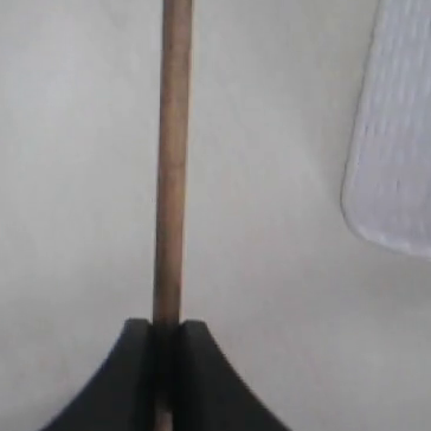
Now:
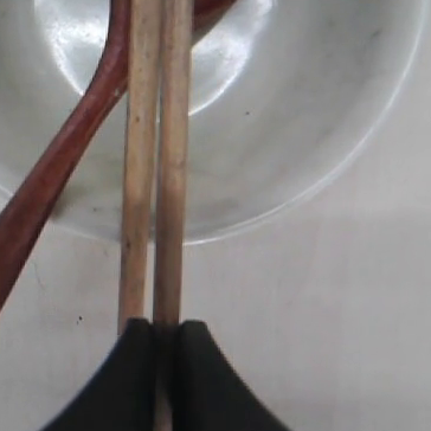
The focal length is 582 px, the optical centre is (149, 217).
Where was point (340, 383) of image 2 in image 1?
[69, 335]
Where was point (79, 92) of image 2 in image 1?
out of view
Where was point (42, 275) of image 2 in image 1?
out of view
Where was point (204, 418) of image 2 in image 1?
on the gripper
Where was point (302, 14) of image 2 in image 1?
out of view
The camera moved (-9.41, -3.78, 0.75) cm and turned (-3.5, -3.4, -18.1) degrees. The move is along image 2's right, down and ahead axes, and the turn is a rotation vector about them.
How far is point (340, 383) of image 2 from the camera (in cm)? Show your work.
Match in image 1: (69, 335)
Lens distortion: small
With the camera's turn undone = (69, 335) rotated by (3.5, 3.4, 18.1) degrees = (77, 273)
Disparity in x = 77 − 340 = -263 px
Pixels from centre = 77 − 149 = -72 px
Depth = (focal length × move right − pixels from centre × move ahead) ÷ disparity = (582 × (-9.41) − (-72) × 0.75) ÷ (-263) = (-5476.62 − (-54)) ÷ (-263) = -5422.62 ÷ (-263) = 20.6 cm
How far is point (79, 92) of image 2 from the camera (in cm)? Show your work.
Match in image 1: out of view, so can't triangulate
Estimated depth ≈ 18.5 cm
